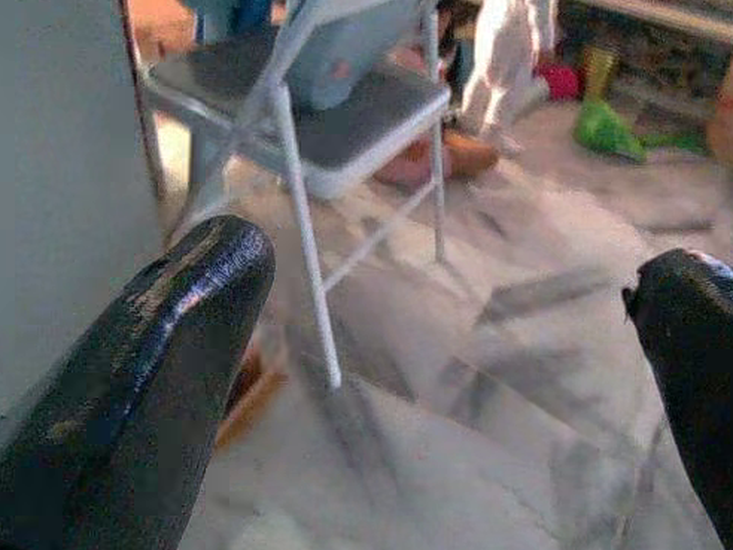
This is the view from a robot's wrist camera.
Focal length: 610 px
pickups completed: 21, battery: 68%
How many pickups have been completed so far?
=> 21 pickups
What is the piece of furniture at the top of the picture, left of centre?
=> It is a folding chair with a light metal frame and a dark seat.
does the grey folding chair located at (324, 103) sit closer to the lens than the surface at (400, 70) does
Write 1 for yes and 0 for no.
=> 1
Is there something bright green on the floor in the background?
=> Yes, there is.
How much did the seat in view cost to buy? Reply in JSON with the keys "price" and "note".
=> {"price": null, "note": "The photo doesn't show what it cost, so I can't tell."}
